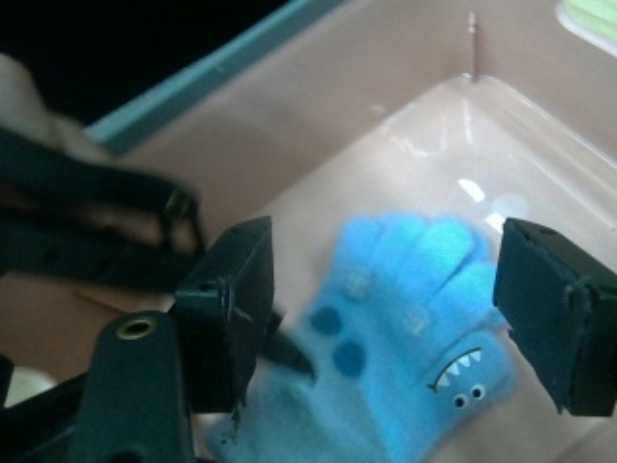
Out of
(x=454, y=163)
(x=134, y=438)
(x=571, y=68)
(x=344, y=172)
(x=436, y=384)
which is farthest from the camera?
(x=344, y=172)

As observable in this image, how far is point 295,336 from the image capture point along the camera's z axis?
6.89 inches

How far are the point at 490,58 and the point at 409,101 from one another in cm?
4.8

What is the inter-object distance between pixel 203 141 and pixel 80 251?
0.105 meters

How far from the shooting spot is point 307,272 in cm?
21.3

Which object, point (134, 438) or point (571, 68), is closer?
point (134, 438)

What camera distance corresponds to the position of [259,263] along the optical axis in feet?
0.281

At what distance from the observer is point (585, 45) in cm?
16.2

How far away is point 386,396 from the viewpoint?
0.156 metres

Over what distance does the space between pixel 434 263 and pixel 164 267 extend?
0.118m

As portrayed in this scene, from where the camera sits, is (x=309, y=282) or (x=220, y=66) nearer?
(x=220, y=66)

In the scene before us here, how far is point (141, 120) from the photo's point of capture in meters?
0.177

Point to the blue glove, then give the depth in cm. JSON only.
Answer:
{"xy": [400, 336], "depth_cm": 16.3}

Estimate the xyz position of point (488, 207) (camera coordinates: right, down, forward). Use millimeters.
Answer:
(87, -12, 196)

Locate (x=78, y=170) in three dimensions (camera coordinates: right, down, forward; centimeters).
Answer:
(-5.1, -1.3, 9.7)

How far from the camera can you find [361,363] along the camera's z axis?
163 millimetres

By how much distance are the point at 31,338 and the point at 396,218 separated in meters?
0.160

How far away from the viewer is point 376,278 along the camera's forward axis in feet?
0.579
